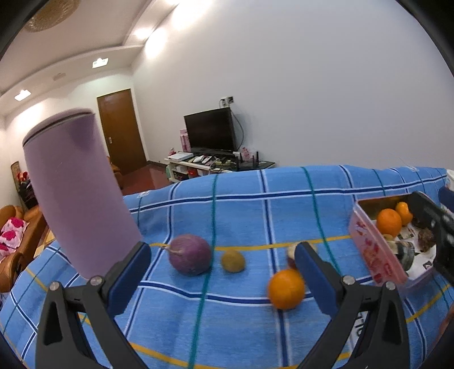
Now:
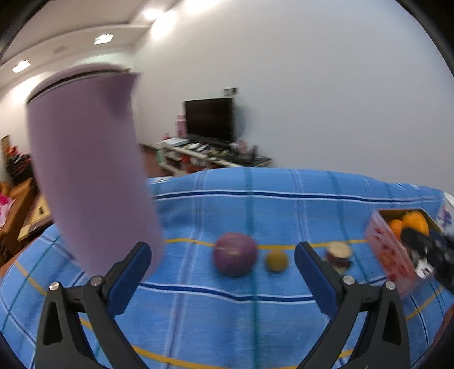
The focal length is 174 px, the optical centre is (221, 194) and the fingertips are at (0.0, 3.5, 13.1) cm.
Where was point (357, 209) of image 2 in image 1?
[337, 202]
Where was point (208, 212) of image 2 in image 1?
[178, 219]
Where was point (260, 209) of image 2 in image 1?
[224, 213]
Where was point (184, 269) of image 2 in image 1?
[150, 268]
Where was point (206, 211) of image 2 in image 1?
[176, 218]
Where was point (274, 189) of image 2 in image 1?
[240, 191]
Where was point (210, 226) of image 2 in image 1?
[180, 231]
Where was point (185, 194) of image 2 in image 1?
[160, 204]
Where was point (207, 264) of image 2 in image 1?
[168, 264]
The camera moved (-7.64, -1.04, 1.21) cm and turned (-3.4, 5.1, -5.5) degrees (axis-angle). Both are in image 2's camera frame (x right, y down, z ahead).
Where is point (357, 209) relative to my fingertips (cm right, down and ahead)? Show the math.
Same point in image 1: (337, 202)
Lens distortion: too large to triangulate
Depth ≈ 23.4 cm
Right of the camera ≈ 23.6 cm
Down from the camera ≈ 2.6 cm
Offset = (right, down, depth) - fingertips = (23.6, 2.6, 23.4) - (0.0, 3.5, 13.1) = (23.6, -0.9, 10.3) cm
Between the fingers? no
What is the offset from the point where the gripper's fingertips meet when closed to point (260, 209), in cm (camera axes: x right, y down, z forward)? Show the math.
Same point in image 1: (224, 213)
Lens distortion: small
Corrected for the turn = (224, 213) rotated by (3.4, -5.1, 5.5) degrees = (207, 202)
Shift in x = 207 - 260 = -53 px
Pixels from centre = 207 - 221 = -14 px
Depth = (focal length × move right - pixels from centre × move ahead) / shift = (174 × (-7.64) - (-14) × 1.21) / (-53) = (-1329.36 - (-16.94)) / (-53) = -1312.42 / (-53) = 24.8 cm
Right of the camera = (x - centre x) × depth / focal length = (260 - 221) × 24.8 / 174 = 5.6 cm
Down from the camera = (y - centre y) × depth / focal length = (209 - 194) × 24.8 / 174 = 2.1 cm
Offset = (right, down, depth) - fingertips = (5.6, 2.1, 24.8) - (0.0, 3.5, 13.1) = (5.6, -1.4, 11.7) cm
Between the fingers? no
